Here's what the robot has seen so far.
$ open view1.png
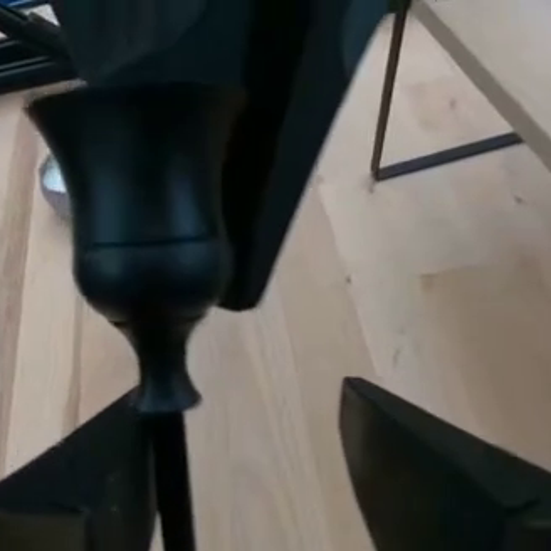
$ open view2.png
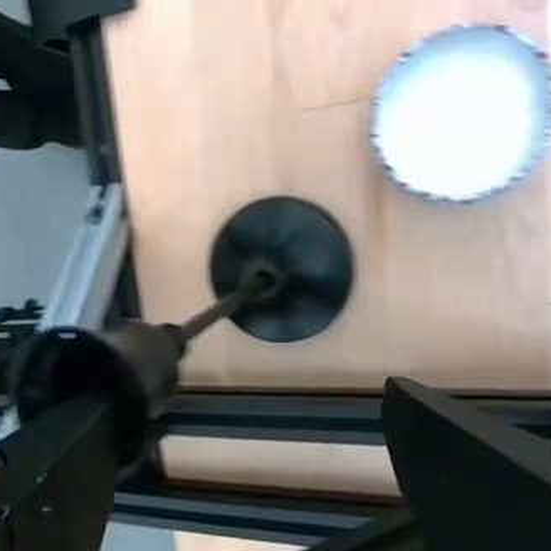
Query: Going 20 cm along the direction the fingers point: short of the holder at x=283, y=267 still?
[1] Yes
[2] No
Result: [2]
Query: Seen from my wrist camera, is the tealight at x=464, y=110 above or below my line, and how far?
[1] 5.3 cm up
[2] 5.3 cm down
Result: [1]
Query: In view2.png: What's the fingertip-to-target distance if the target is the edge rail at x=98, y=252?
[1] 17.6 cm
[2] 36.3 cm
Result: [1]
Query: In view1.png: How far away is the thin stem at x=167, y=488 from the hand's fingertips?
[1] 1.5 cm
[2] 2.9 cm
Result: [2]
